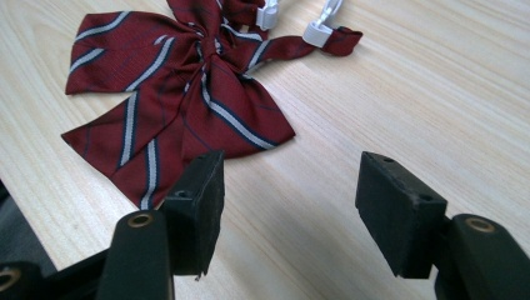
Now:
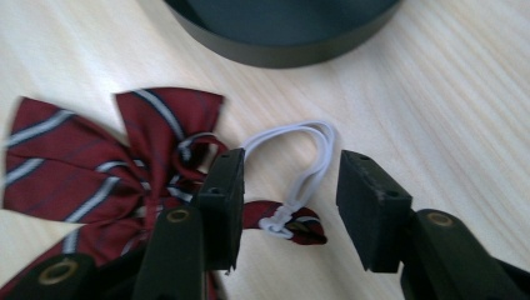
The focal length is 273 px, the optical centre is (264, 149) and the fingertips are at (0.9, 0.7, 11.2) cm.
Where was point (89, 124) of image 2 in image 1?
[148, 14]
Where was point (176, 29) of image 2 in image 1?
out of view
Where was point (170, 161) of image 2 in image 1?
[220, 13]
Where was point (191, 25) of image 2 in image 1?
out of view
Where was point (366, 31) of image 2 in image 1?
out of view
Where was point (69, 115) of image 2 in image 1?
[128, 13]
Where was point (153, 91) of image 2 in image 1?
out of view
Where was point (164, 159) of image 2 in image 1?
[217, 13]
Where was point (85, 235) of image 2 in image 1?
[146, 93]
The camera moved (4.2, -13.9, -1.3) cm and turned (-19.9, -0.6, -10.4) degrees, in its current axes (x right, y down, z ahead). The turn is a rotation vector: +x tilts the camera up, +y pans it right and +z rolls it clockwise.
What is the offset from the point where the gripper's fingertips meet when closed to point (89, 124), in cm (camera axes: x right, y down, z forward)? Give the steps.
In image 1: (148, 14)
Lens distortion: small
Corrected for the turn = (148, 14) rotated by (19.9, 0.6, 10.4) degrees = (160, -162)
Parallax in y = -162 − 124 = -286 px
Pixels from centre = -162 − 149 = -311 px
Depth = (focal length × move down − pixels from centre × move ahead) / parallax = (273 × (-13.9) − (-311) × (-1.3)) / (-286) = (-3794.7 − 404.3) / (-286) = -4199 / (-286) = 14.7 cm
Right of the camera = (x − centre x) × depth / focal length = (89 − 264) × 14.7 / 273 = -9.4 cm
Down from the camera = (y − centre y) × depth / focal length = (124 − 149) × 14.7 / 273 = -1.3 cm
Offset = (right, down, depth) − fingertips = (-9.4, -1.3, 14.7) − (0.9, 0.7, 11.2) = (-10.3, -2.0, 3.5) cm
Would closing now pinch that exact spot? no
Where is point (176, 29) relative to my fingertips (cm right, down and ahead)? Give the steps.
In image 1: out of view, so can't triangulate
Estimated depth ≈ 15.3 cm
Right of the camera = (x − centre x) × depth / focal length = (176 − 264) × 15.3 / 273 = -4.9 cm
Down from the camera = (y − centre y) × depth / focal length = (29 − 149) × 15.3 / 273 = -6.7 cm
Offset = (right, down, depth) − fingertips = (-4.9, -6.7, 15.3) − (0.9, 0.7, 11.2) = (-5.8, -7.4, 4.1) cm
Would closing now pinch that exact spot? no
